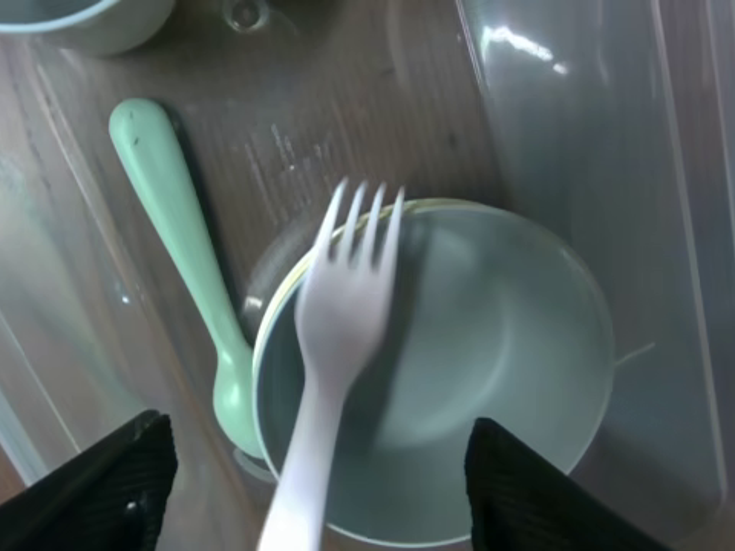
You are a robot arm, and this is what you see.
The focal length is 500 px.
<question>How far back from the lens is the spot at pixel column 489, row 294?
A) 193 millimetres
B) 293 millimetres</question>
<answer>A</answer>
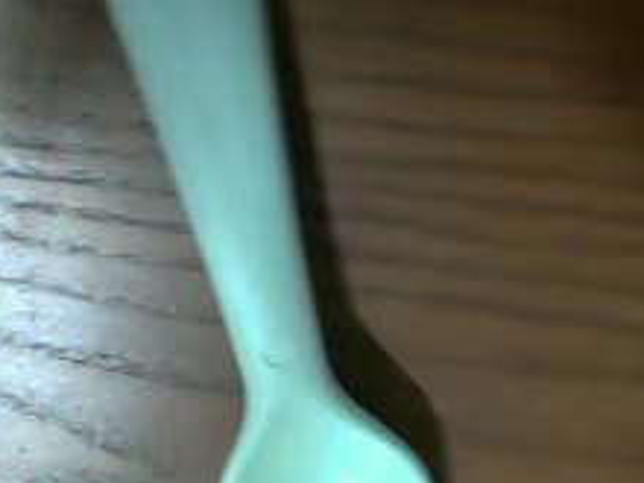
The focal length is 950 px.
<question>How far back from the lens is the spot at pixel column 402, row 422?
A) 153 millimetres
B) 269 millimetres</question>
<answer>A</answer>
